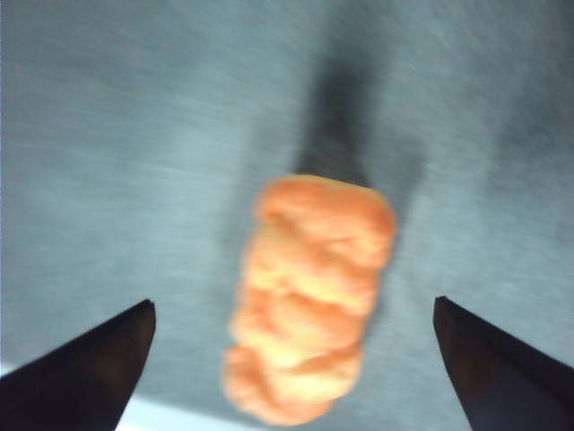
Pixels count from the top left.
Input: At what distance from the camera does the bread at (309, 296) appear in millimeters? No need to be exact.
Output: 148
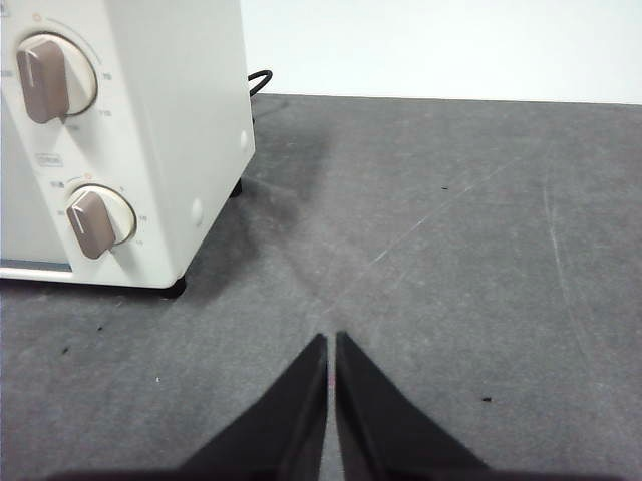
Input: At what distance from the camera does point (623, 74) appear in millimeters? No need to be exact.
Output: 611
